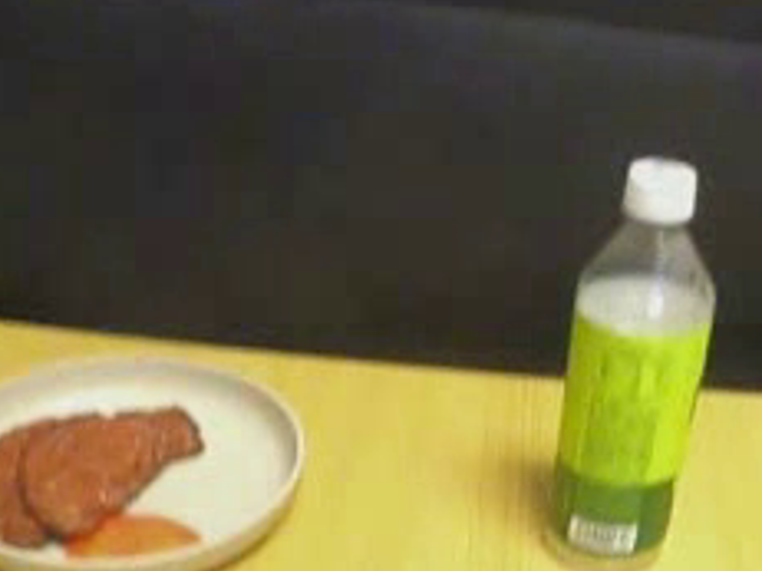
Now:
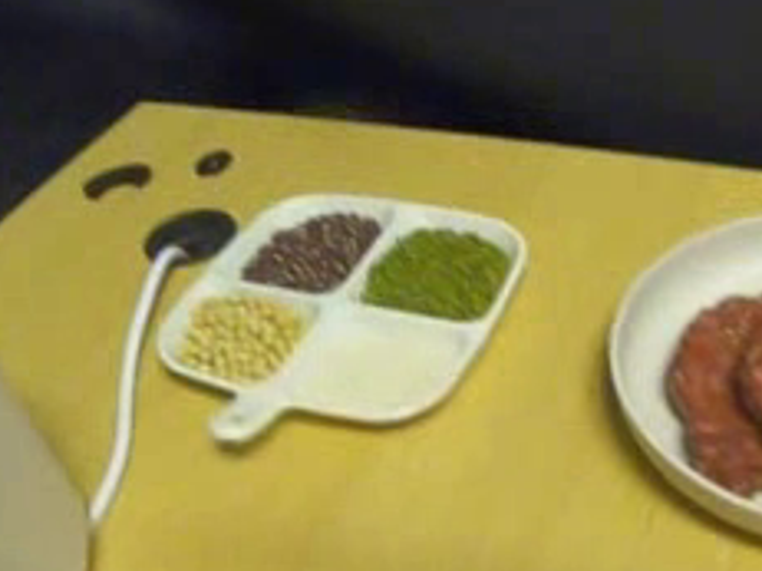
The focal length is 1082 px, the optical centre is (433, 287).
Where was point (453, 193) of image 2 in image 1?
out of view
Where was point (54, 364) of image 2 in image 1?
out of view
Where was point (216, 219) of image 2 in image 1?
out of view
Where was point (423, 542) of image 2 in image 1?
out of view
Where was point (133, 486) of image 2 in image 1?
out of view
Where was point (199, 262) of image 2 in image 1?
out of view
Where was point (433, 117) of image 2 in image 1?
out of view
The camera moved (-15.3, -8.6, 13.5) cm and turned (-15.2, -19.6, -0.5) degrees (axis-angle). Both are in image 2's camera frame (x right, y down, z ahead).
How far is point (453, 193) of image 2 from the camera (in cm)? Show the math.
Same point in image 1: out of view, so can't triangulate
Depth by eye ≈ 62.2 cm
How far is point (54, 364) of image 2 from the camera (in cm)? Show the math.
Same point in image 1: out of view, so can't triangulate
Depth by eye ≈ 53.6 cm
